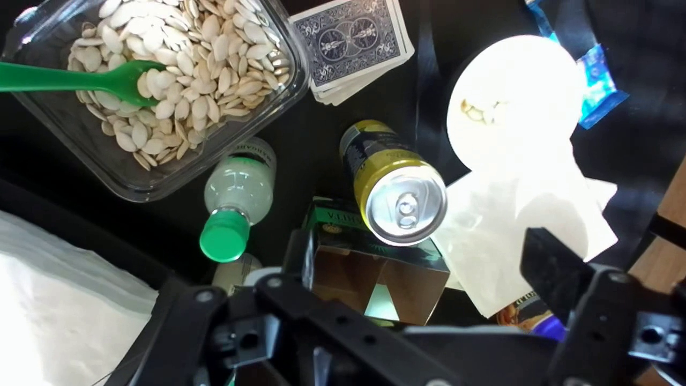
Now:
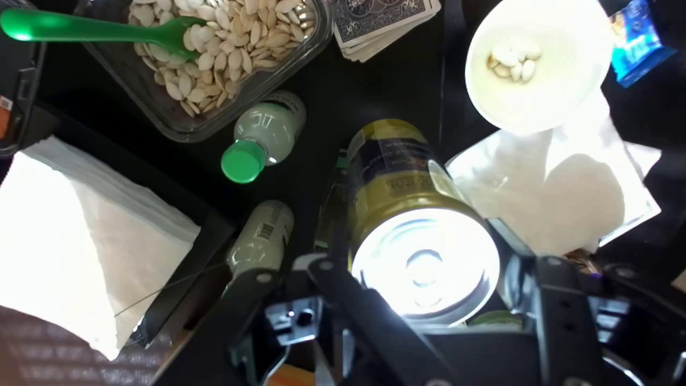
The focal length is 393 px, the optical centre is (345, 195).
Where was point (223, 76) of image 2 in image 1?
[185, 125]
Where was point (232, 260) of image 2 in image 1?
hidden
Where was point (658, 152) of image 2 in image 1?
[614, 186]
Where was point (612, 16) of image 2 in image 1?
[576, 63]
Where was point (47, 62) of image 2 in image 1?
out of view
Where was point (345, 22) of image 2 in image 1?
[319, 66]
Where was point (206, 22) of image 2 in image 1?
[165, 67]
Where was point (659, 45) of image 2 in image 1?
[614, 89]
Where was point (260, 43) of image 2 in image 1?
[230, 91]
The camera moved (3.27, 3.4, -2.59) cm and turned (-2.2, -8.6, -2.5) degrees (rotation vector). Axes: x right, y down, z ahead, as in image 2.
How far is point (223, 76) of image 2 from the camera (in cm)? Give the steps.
Same point in image 1: (185, 125)
Lens distortion: small
With the camera's turn undone = (185, 125) rotated by (2.2, 8.6, 2.5) degrees = (253, 108)
Shift in y = 108 - 76 = 32 px
Pixels from centre = 108 - 195 = -87 px
Depth = (focal length * move down - pixels from centre * move ahead) / shift = (393 * 3.4 - (-87) * (-2.59)) / 32 = (1336.2 - 225.33) / 32 = 1110.87 / 32 = 34.7 cm
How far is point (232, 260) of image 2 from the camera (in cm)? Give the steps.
Same point in image 1: hidden, so can't triangulate
Depth ~ 35.9 cm
